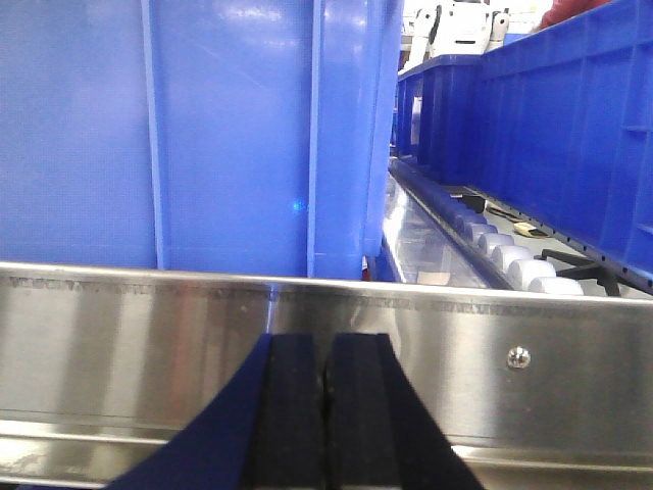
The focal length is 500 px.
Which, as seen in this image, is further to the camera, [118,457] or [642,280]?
[642,280]

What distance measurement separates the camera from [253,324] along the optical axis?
0.21 metres

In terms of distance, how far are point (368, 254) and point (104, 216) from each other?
12.4 centimetres

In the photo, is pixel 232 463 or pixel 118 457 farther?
pixel 118 457

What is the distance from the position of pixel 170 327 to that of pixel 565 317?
0.16 meters

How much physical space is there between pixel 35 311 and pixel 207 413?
16.8 centimetres

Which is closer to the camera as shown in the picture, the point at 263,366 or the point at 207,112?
the point at 263,366

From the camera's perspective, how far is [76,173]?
227 mm

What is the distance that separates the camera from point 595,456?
21.3cm

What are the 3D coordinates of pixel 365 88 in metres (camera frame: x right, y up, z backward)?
(0.023, 0.057, -0.218)

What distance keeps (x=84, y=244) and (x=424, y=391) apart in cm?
16.7

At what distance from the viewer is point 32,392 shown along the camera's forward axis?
226 mm

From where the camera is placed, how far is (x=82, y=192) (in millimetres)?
231

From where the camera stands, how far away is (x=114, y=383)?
22.0 cm

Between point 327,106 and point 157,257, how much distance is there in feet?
0.34

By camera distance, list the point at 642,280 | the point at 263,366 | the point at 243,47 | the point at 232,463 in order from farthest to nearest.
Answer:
the point at 642,280
the point at 243,47
the point at 263,366
the point at 232,463

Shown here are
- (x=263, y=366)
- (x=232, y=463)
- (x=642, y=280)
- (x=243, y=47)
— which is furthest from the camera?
(x=642, y=280)

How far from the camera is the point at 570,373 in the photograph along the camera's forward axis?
208mm

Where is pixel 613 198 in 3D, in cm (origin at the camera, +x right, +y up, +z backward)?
(19.6, 1.5, -33.2)

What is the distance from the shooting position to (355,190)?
0.755 ft

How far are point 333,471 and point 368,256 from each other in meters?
0.17

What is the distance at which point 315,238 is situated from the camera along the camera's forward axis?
23.4 cm

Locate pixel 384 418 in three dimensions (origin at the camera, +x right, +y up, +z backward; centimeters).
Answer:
(1.1, -3.1, -8.1)
